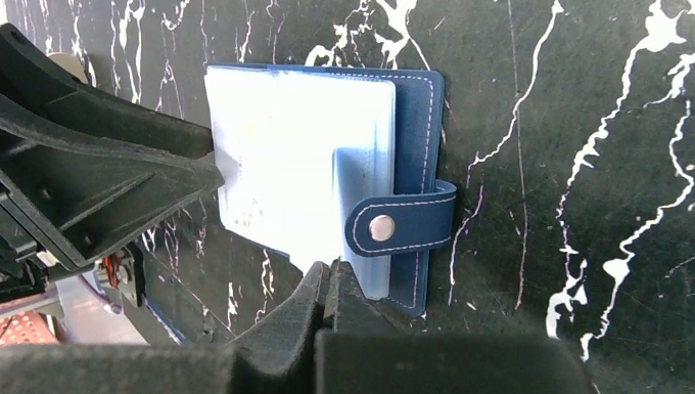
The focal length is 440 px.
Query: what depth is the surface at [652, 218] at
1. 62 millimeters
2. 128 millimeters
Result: 2. 128 millimeters
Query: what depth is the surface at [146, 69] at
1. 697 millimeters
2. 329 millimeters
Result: 2. 329 millimeters
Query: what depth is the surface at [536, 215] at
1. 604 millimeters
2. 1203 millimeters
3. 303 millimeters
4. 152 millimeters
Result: 4. 152 millimeters
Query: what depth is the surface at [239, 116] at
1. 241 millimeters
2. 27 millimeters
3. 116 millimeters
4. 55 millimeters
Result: 1. 241 millimeters
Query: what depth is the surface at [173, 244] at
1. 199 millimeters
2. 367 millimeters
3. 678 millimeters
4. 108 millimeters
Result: 2. 367 millimeters
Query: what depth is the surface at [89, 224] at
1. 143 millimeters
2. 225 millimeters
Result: 2. 225 millimeters
